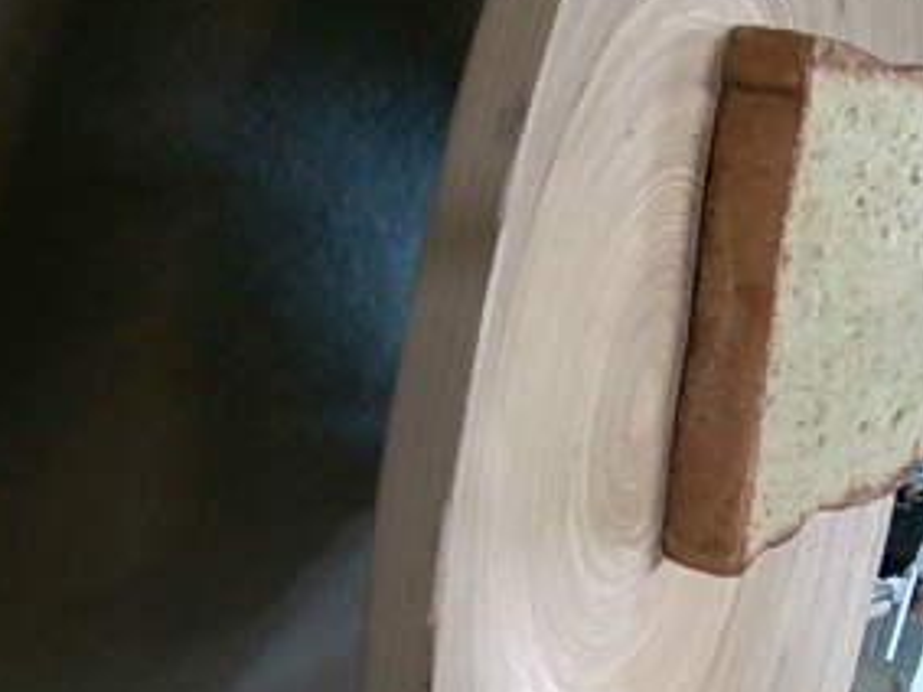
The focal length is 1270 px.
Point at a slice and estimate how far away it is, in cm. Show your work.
Position in the image: (839, 295)
Opposite edges: (811, 518), (881, 63)
Size in the image = √((881 − 811)² + (518 − 63)²) = 460 px
Real size ≈ 9.9 cm
Depth = focal length × real size ÷ size in the image = 1270 × 9.9 ÷ 460 = 27.3 cm
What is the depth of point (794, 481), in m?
0.276
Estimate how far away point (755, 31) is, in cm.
23.6
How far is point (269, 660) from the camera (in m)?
0.212
